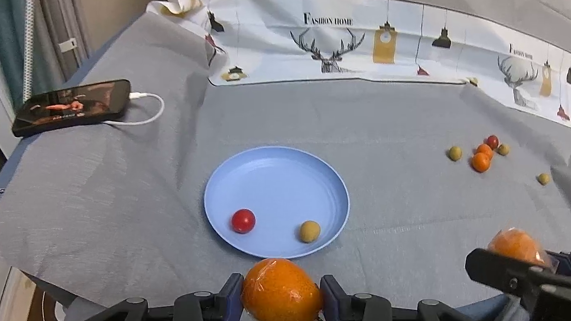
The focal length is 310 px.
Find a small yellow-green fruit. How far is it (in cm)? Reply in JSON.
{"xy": [308, 231], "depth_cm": 39.7}
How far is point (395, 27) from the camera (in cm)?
66.9
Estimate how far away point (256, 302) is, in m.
0.130
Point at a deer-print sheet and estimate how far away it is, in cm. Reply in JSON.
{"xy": [335, 50], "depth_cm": 72.1}
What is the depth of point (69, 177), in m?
0.260
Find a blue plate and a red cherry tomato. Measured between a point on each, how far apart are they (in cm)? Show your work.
Blue plate: pixel (277, 162), depth ≈ 48.6 cm
Red cherry tomato: pixel (243, 221), depth ≈ 39.5 cm
Offset across the image ≈ 9.8 cm
Depth offset = 48.6 − 39.5 = 9.1 cm
Total distance = √(offset across the image² + depth offset²) = √(9.8² + 9.1²) = 13.4 cm
